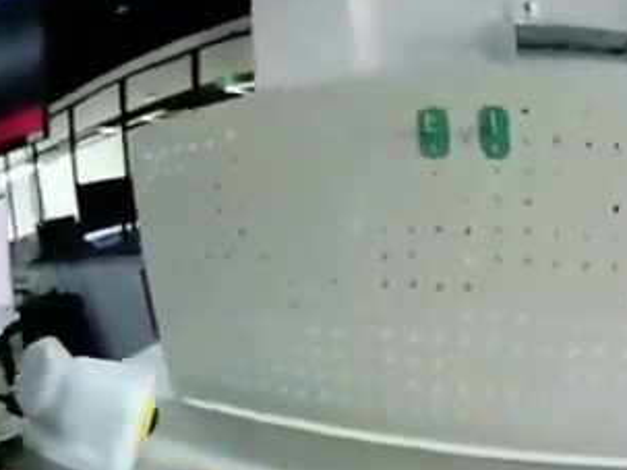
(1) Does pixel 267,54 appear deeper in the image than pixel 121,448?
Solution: yes
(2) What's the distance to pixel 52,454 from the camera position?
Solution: approximately 163 mm
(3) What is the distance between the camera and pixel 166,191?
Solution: approximately 505 mm
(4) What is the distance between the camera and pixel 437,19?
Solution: approximately 2592 mm
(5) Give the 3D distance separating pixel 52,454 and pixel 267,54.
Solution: approximately 3035 mm
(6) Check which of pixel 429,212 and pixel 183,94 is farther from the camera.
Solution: pixel 183,94
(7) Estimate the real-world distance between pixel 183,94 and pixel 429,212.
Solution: approximately 4215 mm
